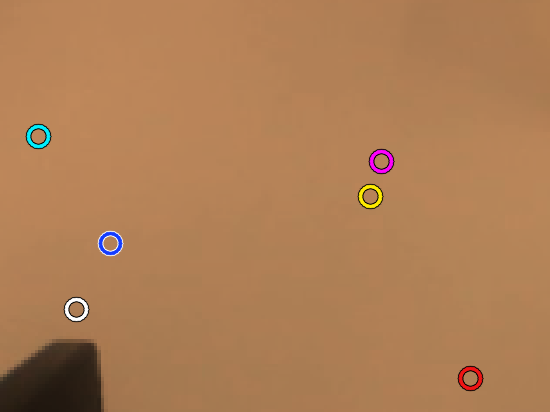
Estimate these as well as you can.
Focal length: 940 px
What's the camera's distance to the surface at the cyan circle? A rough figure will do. 487 mm
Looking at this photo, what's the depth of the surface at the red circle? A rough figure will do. 392 mm
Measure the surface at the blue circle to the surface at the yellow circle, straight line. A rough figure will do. 123 mm
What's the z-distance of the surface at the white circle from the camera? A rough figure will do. 424 mm
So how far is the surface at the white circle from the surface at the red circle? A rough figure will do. 172 mm
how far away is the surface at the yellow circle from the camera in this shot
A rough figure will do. 453 mm
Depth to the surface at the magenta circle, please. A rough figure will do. 466 mm
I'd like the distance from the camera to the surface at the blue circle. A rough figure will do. 444 mm
